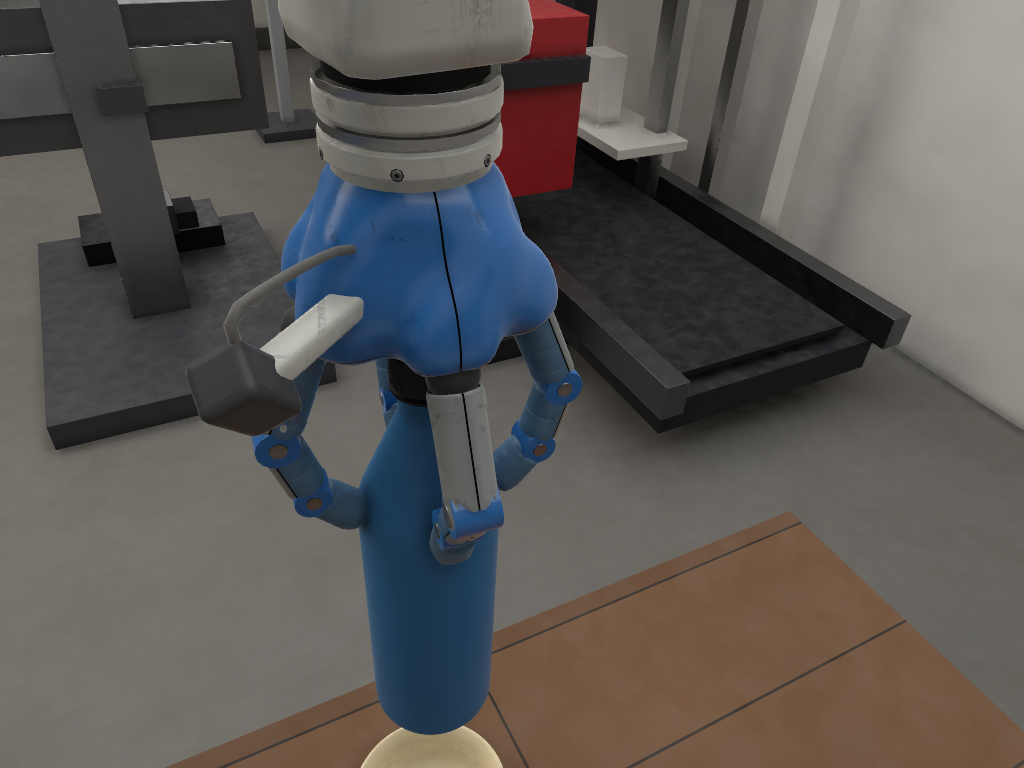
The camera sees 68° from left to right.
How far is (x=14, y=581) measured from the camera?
5.389 ft

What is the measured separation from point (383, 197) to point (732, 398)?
190.6 centimetres

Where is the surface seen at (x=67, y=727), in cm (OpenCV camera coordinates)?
(-82.0, 63.4, 139.4)

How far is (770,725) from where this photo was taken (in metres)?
0.641

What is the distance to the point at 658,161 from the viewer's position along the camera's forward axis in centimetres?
281.5

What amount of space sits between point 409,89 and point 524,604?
1.557 metres

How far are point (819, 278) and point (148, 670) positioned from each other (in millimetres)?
2037

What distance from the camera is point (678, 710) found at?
0.648 m

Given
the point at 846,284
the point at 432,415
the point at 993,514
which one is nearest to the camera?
the point at 432,415

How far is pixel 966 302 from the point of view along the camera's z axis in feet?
7.559

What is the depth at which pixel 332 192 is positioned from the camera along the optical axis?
0.238 metres

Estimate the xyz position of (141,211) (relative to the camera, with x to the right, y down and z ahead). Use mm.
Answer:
(-1063, -495, 2168)

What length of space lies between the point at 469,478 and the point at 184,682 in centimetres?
147.8

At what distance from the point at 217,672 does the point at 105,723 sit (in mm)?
204

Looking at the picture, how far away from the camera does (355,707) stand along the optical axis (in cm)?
63.5

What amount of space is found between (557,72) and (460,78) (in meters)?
2.048

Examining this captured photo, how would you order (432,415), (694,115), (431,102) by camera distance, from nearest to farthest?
(431,102) → (432,415) → (694,115)

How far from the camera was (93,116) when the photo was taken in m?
1.981

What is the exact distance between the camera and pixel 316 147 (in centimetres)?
378.4

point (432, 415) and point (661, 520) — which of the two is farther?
point (661, 520)

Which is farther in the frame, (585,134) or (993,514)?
(585,134)

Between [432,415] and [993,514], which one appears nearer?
[432,415]

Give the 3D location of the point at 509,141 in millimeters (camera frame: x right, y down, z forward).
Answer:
(-7, -704, 2192)
